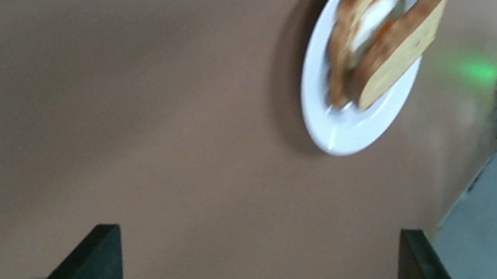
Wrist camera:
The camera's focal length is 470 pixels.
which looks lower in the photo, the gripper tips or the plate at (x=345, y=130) the gripper tips
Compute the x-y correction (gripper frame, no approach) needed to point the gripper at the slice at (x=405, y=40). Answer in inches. right 4.8 in / up 2.8 in
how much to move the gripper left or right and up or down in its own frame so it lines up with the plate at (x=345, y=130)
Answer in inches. right 2.8 in / down 1.4 in
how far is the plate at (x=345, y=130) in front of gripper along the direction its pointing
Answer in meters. 0.381 m
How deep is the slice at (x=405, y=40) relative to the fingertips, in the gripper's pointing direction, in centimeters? 30.5 cm
